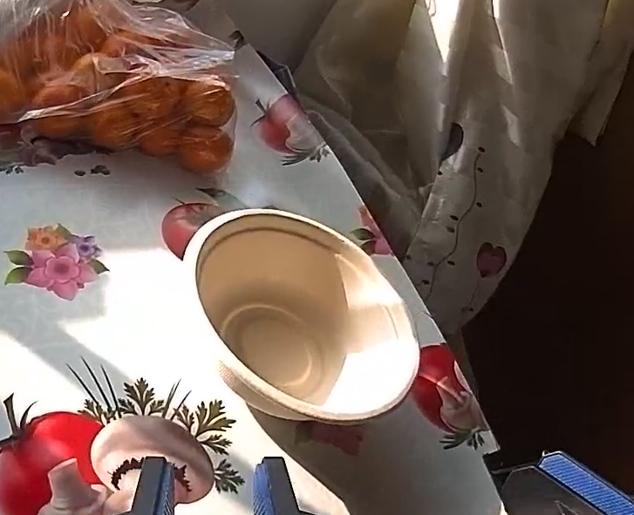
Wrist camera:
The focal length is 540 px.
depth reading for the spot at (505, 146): 57.0 centimeters
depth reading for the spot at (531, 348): 94.3 centimeters
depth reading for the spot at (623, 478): 79.9 centimeters
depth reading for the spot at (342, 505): 25.4 centimeters
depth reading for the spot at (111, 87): 34.0 centimeters
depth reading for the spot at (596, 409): 84.9 centimeters
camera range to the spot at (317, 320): 32.2 centimeters
